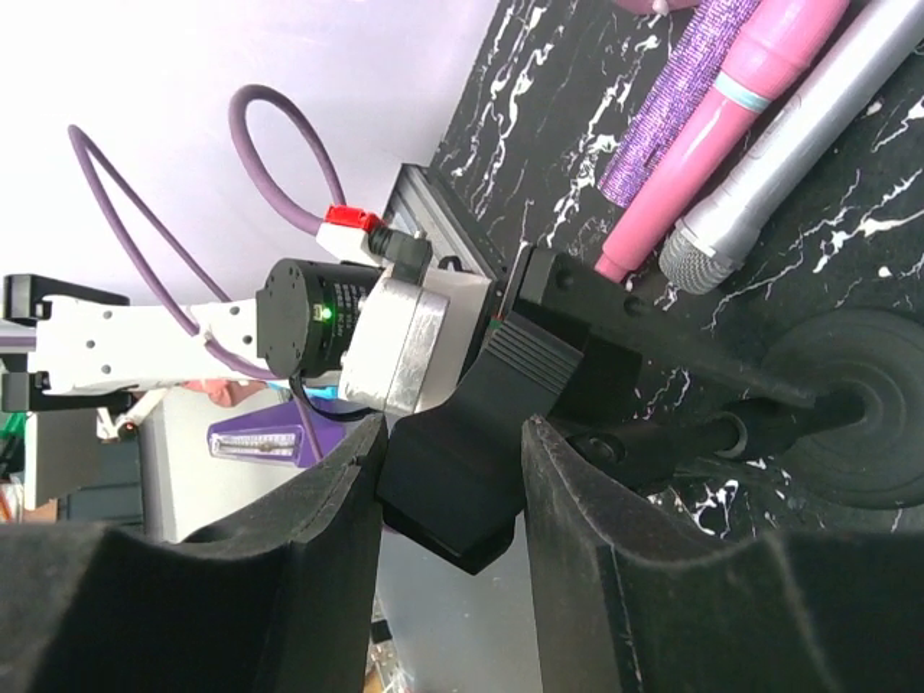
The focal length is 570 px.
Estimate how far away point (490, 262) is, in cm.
60.4
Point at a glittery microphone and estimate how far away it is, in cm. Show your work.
Position in the image: (685, 80)
Edge pixels: (654, 83), (694, 107)
Apparent span = sqrt((694 - 654)^2 + (107 - 83)^2) = 47 px
Real span: about 3.2 cm
Distance = focal length * real span / apparent span = 570 * 3.2 / 47 = 38.8 cm
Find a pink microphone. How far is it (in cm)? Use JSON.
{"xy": [784, 35], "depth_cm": 30.8}
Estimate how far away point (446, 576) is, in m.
0.67
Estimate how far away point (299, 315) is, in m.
0.25
